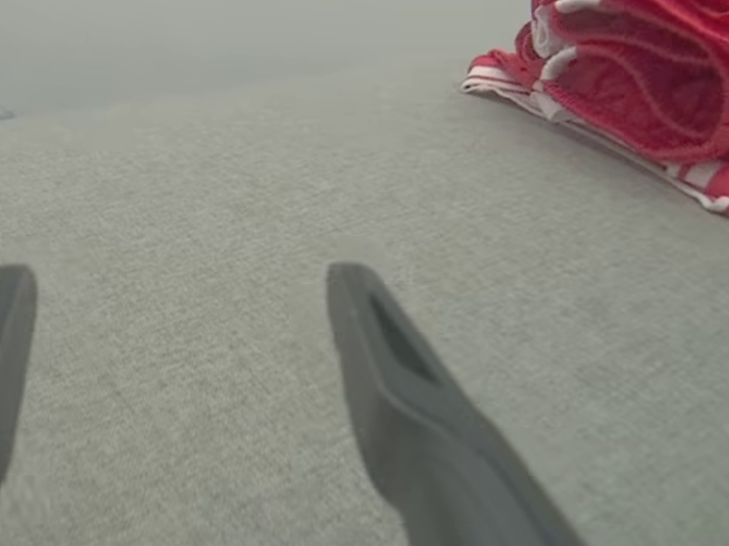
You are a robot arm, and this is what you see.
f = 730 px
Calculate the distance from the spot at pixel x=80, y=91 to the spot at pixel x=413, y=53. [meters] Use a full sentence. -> The spot at pixel x=80, y=91 and the spot at pixel x=413, y=53 sit about 0.440 meters from each other.
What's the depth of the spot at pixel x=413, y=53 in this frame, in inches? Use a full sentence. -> The range from the camera to the spot at pixel x=413, y=53 is 36.1 inches.
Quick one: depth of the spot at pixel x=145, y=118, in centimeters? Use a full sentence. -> The camera is separated from the spot at pixel x=145, y=118 by 32.4 centimeters.
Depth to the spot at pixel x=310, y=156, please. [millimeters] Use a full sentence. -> The estimated depth of the spot at pixel x=310, y=156 from the camera is 306 millimeters.
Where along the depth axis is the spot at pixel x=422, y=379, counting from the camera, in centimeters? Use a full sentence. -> Measured from the camera, the spot at pixel x=422, y=379 is 8.8 centimeters away.
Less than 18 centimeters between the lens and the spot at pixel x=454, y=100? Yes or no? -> no
